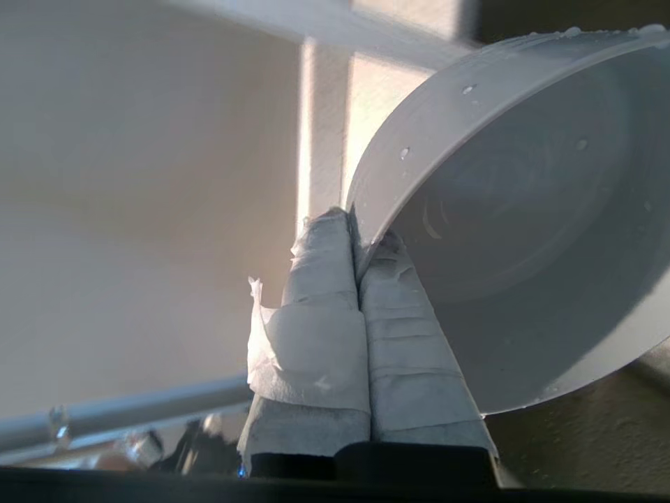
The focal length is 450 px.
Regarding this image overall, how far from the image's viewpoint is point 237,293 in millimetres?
499

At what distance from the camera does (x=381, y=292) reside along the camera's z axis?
0.108 meters

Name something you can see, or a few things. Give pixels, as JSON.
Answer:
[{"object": "wall", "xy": [363, 230]}]

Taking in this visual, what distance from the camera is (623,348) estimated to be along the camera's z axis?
7.38 inches

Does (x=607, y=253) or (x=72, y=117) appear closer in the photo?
(x=607, y=253)

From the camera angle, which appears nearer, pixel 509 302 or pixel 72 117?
pixel 509 302

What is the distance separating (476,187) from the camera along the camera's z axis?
7.31 inches

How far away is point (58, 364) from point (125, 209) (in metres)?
0.176

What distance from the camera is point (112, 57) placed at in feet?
1.231

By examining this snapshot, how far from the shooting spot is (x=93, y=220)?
409 mm

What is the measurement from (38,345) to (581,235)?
468 millimetres

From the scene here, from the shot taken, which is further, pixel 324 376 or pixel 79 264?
pixel 79 264

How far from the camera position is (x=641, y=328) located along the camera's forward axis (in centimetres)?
18.6

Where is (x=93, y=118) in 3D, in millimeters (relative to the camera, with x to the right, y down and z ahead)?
(-214, -117, 383)

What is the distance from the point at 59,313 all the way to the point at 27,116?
0.185 meters

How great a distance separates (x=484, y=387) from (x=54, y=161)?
387 millimetres

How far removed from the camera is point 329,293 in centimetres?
10.4

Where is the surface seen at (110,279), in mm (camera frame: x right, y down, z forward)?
(-224, 28, 433)
